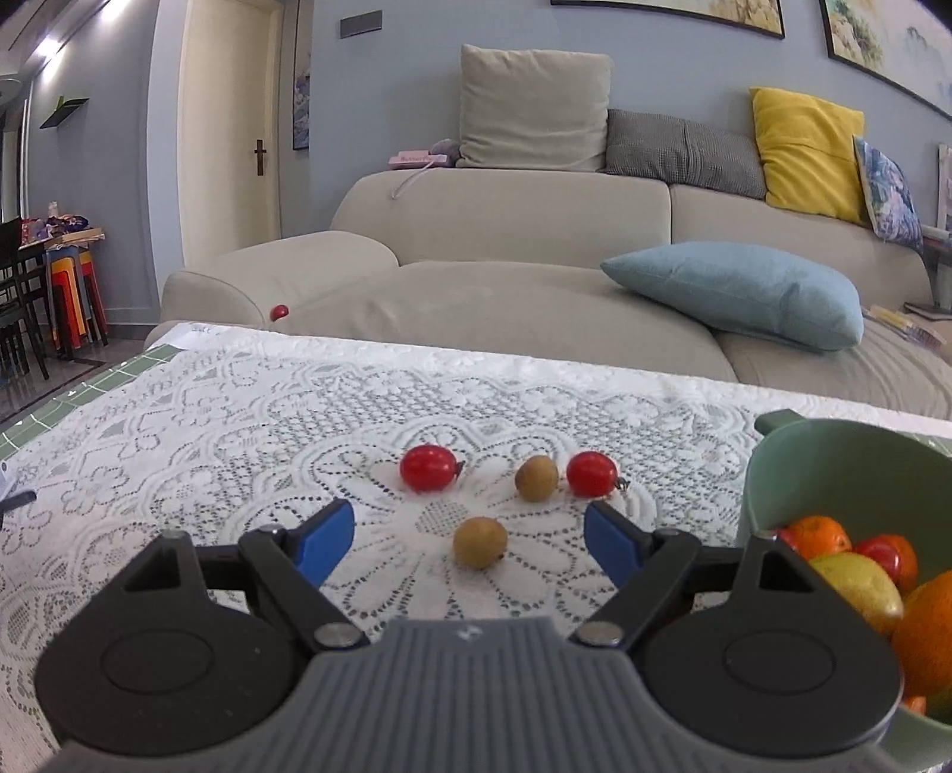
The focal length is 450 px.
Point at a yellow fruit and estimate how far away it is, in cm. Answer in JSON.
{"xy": [481, 538], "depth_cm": 20.7}
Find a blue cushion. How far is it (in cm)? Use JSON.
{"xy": [738, 288], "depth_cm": 56.6}
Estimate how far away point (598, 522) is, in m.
0.12
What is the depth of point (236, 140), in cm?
211.7
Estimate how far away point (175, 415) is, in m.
0.36
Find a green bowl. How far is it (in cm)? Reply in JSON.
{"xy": [831, 455], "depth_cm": 18.0}
